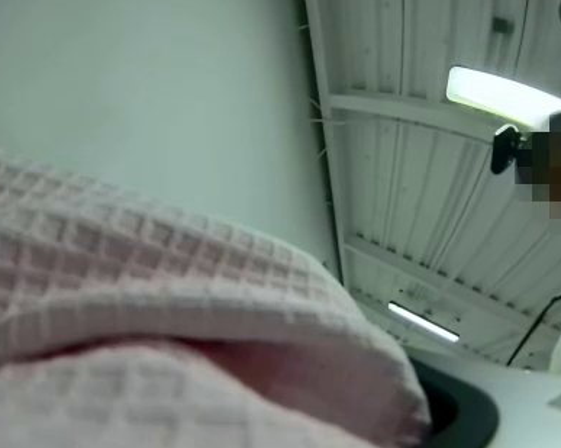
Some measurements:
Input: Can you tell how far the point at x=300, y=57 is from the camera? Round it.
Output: About 1.63 metres
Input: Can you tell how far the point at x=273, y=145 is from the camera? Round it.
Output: About 1.82 metres
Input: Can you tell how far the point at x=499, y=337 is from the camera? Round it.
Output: About 2.20 metres
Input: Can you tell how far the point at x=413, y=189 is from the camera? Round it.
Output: About 1.96 metres
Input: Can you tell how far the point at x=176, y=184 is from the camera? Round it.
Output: About 1.36 metres
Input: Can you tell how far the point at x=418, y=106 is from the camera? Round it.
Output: About 1.26 metres
